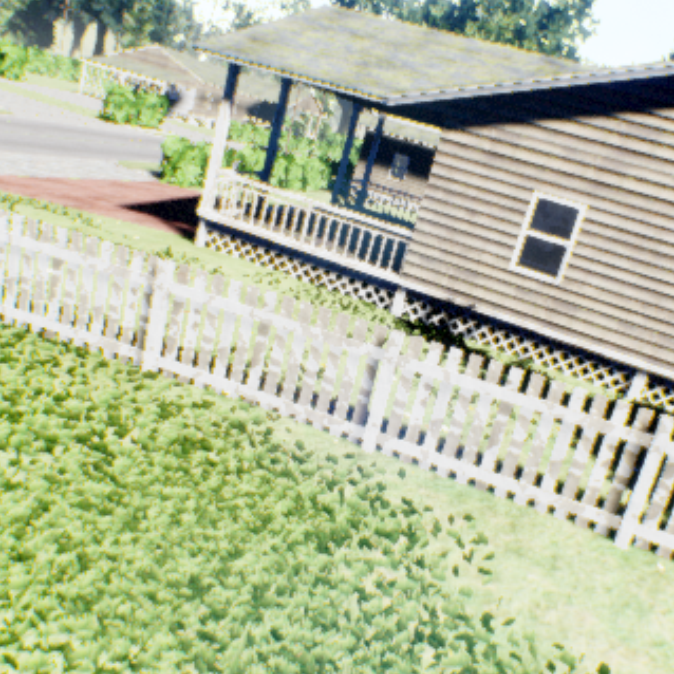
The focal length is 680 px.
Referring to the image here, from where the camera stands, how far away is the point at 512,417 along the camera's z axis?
27.2 feet

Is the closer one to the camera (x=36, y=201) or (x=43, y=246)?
(x=43, y=246)

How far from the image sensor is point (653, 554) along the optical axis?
19.3 feet

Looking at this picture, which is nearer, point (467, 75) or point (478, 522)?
point (478, 522)

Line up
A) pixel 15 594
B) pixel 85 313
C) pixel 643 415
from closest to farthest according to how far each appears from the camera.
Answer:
pixel 15 594 → pixel 643 415 → pixel 85 313

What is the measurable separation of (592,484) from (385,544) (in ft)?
7.01

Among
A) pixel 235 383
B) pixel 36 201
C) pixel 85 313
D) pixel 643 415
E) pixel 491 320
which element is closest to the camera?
pixel 643 415

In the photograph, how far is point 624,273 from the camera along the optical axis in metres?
12.4

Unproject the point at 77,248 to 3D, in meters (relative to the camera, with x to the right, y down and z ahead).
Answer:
(-2.69, -0.95, 7.24)

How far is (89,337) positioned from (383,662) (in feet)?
16.0

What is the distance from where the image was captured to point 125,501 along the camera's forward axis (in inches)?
187

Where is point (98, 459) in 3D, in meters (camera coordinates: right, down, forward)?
(-1.72, 0.88, 5.09)

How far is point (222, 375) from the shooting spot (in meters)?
6.97

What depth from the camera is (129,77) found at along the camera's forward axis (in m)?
72.0

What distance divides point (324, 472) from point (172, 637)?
2397 millimetres

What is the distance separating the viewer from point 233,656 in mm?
3679

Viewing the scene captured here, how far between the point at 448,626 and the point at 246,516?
159 centimetres

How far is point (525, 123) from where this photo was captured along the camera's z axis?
41.1 ft

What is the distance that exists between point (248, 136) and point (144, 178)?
1505 inches

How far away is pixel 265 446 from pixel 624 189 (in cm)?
927

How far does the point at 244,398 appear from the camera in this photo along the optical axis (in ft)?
23.1

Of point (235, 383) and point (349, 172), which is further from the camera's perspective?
point (349, 172)

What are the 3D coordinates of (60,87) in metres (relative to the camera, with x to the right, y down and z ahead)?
(-28.65, -26.23, 71.92)
